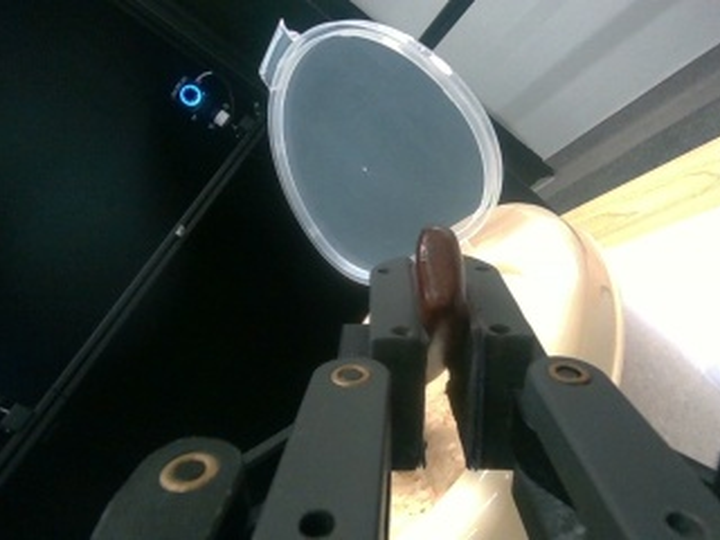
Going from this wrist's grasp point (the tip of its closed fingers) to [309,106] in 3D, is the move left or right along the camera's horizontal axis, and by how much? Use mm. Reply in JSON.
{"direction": "left", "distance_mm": 42}

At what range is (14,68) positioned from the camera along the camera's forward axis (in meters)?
1.179

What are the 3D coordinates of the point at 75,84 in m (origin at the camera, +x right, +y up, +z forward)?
(-0.700, 0.458, 1.237)

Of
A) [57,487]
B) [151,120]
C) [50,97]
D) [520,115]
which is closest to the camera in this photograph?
[57,487]

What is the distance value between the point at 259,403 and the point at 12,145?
82.3 centimetres

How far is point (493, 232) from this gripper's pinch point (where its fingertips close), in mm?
125

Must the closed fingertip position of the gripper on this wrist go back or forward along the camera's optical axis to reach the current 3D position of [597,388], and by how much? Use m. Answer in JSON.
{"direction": "back", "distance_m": 0.046}

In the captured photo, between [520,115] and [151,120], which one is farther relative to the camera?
[520,115]

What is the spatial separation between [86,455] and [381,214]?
3.447 ft

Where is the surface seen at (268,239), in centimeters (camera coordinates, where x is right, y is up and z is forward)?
(-25.3, 8.5, 138.9)

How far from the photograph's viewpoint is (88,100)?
1248 mm

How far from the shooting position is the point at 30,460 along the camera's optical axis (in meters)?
1.001

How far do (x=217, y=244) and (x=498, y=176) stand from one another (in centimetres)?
119.1

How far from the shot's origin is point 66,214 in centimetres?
115.4

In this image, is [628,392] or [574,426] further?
[628,392]

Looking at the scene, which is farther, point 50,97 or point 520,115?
point 520,115

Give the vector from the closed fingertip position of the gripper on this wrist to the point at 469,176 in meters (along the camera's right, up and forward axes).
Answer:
(0.033, 0.047, 0.099)

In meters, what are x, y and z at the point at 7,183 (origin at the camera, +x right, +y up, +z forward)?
(-0.774, 0.191, 1.112)

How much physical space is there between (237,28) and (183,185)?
497 mm

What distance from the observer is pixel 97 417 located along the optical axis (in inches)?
42.27

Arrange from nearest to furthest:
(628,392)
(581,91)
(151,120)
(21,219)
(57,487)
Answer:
(628,392), (57,487), (21,219), (151,120), (581,91)

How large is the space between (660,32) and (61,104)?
5.854ft

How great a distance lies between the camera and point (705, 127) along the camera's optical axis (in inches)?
56.43

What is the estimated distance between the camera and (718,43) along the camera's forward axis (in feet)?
4.985

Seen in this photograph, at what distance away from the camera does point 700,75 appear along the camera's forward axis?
158.2 cm

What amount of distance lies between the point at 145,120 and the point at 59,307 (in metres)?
0.530

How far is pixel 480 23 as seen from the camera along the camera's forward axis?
1723mm
